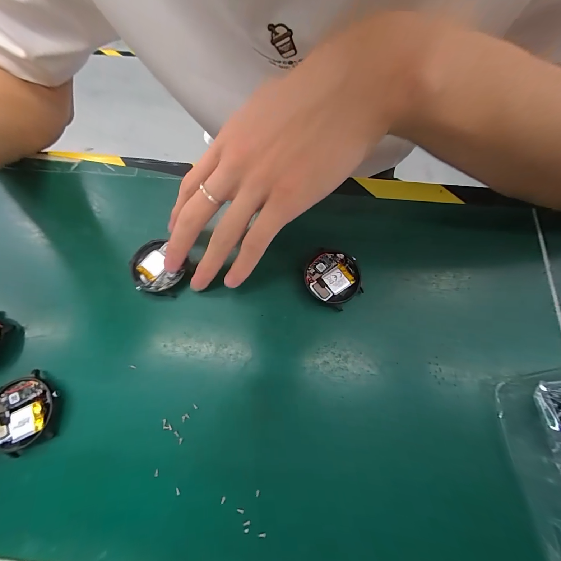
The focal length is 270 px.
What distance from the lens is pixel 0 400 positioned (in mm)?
183

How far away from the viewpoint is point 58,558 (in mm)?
161

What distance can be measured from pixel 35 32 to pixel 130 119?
1.26 m

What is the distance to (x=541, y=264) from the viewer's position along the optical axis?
222 mm

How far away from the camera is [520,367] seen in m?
0.19

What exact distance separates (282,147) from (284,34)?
0.503 feet

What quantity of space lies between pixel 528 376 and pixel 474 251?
0.15 meters

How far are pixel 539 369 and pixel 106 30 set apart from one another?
18.28 inches

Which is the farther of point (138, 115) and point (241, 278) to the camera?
point (138, 115)

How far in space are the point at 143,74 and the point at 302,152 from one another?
155.1cm

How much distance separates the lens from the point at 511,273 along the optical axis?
0.23 meters

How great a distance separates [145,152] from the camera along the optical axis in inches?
51.30

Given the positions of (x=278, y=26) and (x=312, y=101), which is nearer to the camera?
(x=312, y=101)

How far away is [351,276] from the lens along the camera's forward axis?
211 millimetres

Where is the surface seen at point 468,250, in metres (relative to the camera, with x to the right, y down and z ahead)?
(0.210, -0.034, 0.298)

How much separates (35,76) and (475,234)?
0.49 m

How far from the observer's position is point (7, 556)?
0.523 ft

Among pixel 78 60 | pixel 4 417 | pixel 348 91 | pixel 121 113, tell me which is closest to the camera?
pixel 348 91

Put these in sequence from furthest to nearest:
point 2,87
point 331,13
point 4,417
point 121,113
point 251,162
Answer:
point 121,113 → point 2,87 → point 331,13 → point 4,417 → point 251,162

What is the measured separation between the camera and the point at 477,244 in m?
0.29

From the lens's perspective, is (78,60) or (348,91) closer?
(348,91)

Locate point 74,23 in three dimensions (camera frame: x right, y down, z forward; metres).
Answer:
(-0.189, -0.236, 0.245)

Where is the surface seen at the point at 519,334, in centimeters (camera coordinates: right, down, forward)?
(17.9, 4.0, 20.0)
